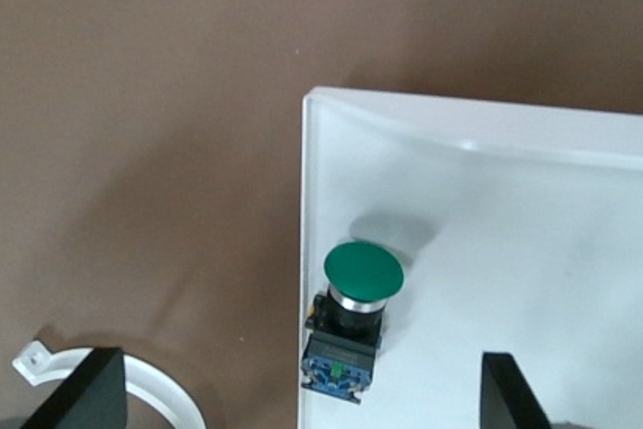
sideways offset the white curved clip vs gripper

230 mm left

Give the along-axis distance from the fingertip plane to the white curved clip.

~293 mm

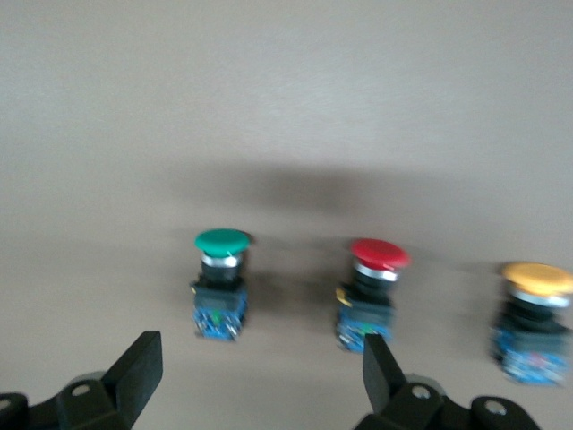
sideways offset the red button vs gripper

73 mm right

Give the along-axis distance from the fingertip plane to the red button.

~78 mm

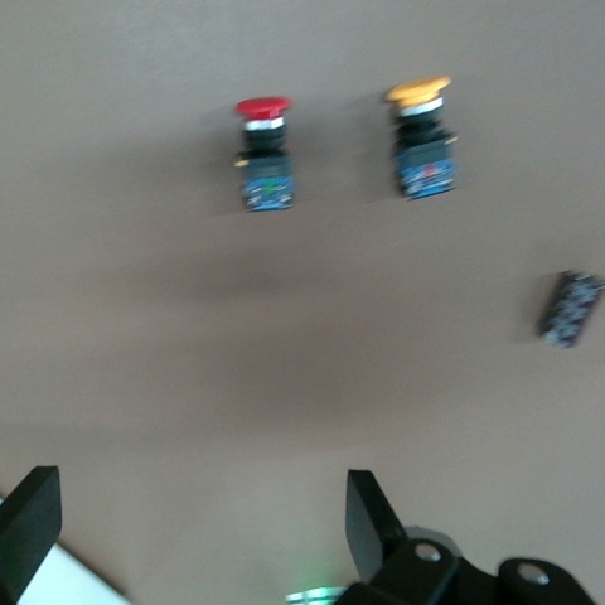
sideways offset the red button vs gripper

31 mm right

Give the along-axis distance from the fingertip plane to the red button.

~196 mm

